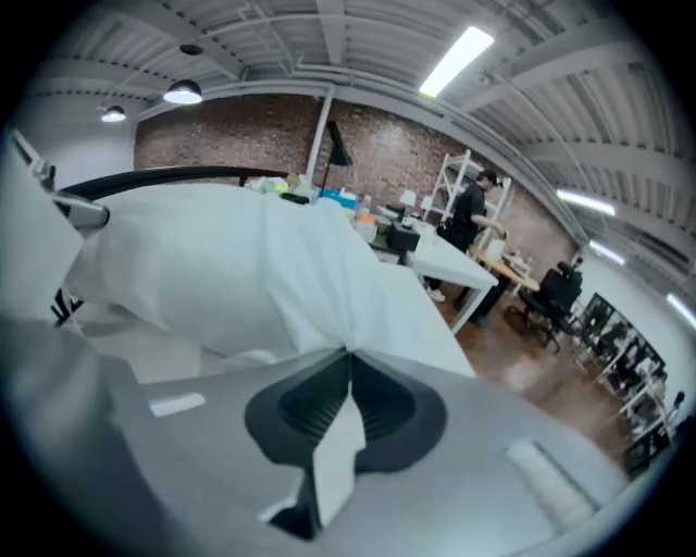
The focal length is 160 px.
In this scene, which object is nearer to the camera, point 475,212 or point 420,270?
point 420,270

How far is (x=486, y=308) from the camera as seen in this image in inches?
66.14

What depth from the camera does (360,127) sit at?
2108mm

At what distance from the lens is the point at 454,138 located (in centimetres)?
205.2

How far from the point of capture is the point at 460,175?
1.840 meters

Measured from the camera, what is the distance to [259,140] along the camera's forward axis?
2.171 meters

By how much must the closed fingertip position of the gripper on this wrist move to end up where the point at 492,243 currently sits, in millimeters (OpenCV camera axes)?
(1586, -360, 1366)

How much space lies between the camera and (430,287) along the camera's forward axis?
194.9 centimetres

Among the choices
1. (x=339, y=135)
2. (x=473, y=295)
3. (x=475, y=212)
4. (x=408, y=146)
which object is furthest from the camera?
(x=408, y=146)

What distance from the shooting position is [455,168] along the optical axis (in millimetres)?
2241

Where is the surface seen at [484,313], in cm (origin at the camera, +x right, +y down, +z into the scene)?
(173.5, 55.8, 173.1)

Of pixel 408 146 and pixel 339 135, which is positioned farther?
pixel 408 146

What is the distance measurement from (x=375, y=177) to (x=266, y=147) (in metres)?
1.954

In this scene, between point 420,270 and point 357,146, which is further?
point 357,146

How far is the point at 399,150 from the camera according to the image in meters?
2.257

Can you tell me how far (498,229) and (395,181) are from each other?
5.899 feet

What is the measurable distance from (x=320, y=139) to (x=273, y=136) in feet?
2.865

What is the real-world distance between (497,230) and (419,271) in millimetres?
1314

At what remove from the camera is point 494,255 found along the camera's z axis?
1.466m

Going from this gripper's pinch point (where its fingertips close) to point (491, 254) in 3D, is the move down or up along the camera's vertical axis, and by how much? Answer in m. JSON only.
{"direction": "up", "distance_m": 0.239}

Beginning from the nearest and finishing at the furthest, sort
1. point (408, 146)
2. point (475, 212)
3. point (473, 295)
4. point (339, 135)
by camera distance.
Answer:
1. point (339, 135)
2. point (473, 295)
3. point (475, 212)
4. point (408, 146)

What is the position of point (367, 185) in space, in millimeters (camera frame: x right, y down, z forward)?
(282, -1424, 2544)

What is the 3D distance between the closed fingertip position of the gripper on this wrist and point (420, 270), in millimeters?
706

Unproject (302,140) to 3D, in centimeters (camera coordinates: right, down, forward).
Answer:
(-77.6, -213.3, 221.8)

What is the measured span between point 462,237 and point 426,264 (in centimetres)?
122.4

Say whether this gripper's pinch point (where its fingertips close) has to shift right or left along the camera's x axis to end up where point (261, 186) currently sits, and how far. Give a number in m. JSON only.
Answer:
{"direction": "left", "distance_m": 0.418}

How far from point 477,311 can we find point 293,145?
364.0cm
